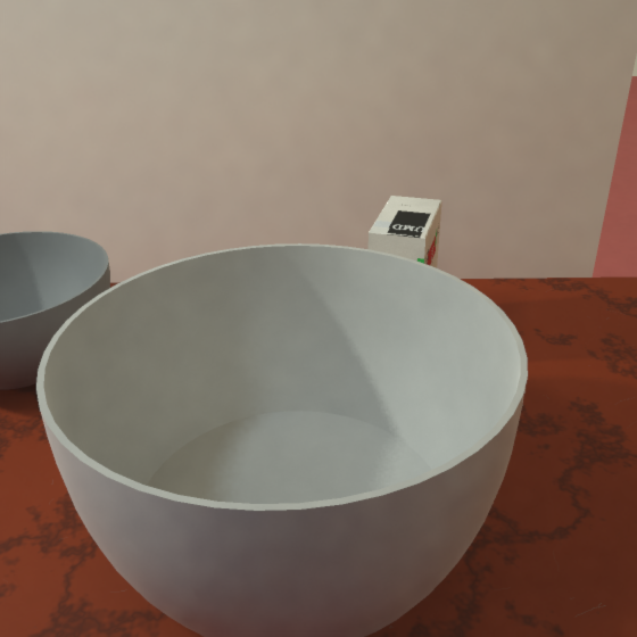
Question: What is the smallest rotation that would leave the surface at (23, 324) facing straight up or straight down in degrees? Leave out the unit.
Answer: 89

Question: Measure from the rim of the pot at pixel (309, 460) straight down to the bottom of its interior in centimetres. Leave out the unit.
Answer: 11

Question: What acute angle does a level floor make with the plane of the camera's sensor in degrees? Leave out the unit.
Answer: 60

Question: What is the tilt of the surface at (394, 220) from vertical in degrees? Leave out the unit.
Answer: 90

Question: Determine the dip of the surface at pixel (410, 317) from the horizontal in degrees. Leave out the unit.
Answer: 84

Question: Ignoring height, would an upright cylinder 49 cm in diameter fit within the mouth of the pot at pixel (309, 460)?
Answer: No

